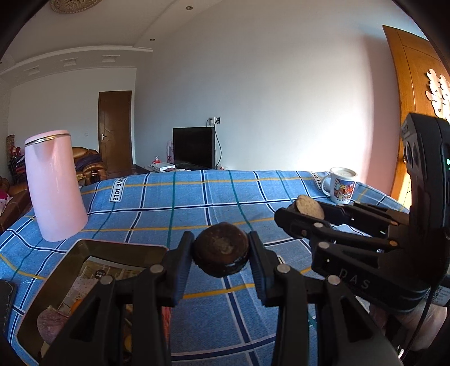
Q1. For a two-finger grasp, how wide is the dark brown round fruit?
A1. approximately 3.6 centimetres

Q2. Give me the range from the camera to the dark brown round fruit.
A2. approximately 10.2 centimetres

Q3. Give the 3D distance separating the open tin box at pixel (x=93, y=255) and the dark brown round fruit at pixel (x=221, y=250).
A3. approximately 23.0 centimetres

